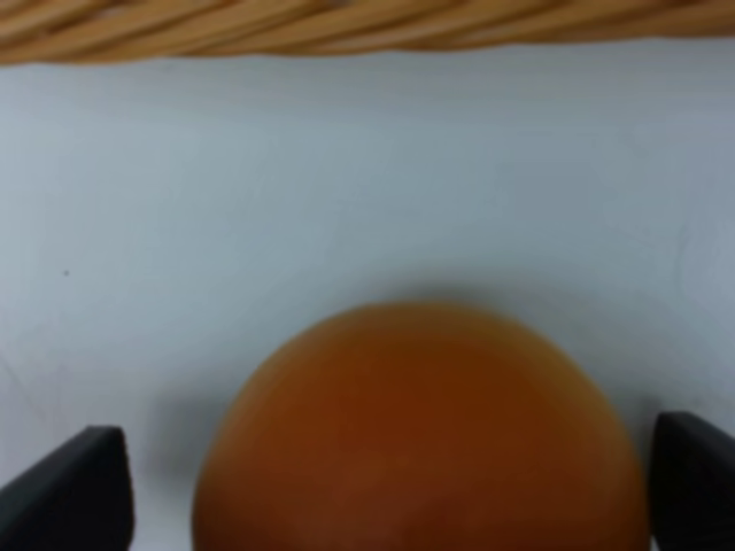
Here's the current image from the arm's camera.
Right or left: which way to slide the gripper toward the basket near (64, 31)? left
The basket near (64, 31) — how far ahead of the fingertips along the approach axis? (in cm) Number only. 4.2
